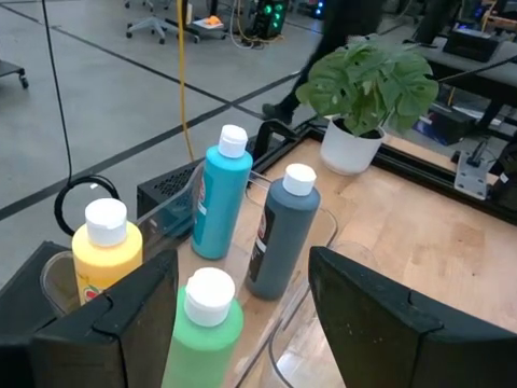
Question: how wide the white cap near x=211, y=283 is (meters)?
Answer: Edge to edge, the white cap near x=211, y=283 spans 0.026 m.

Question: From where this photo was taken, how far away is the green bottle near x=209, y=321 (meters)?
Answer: The depth of the green bottle near x=209, y=321 is 0.201 m.

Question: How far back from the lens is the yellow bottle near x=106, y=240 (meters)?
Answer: The distance between the lens and the yellow bottle near x=106, y=240 is 0.236 m.

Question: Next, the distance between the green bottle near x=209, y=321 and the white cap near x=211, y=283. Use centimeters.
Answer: Going straight from the green bottle near x=209, y=321 to the white cap near x=211, y=283 covers 2.2 cm.

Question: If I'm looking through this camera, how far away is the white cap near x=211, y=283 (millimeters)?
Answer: The camera is separated from the white cap near x=211, y=283 by 200 mm.

